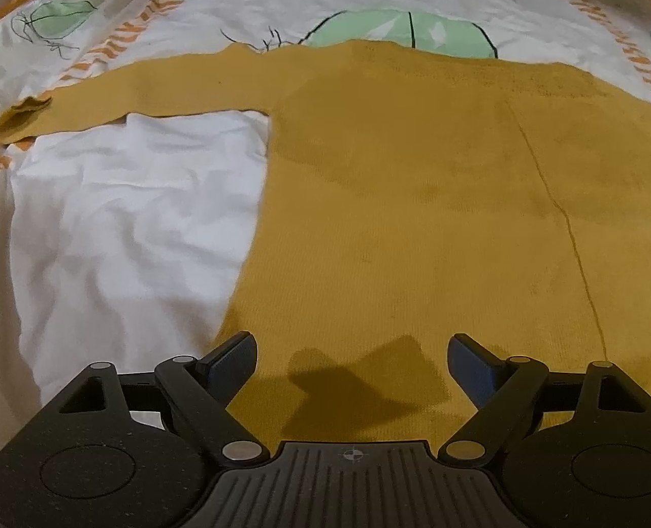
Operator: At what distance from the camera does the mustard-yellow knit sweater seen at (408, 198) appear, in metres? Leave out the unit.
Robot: 0.215
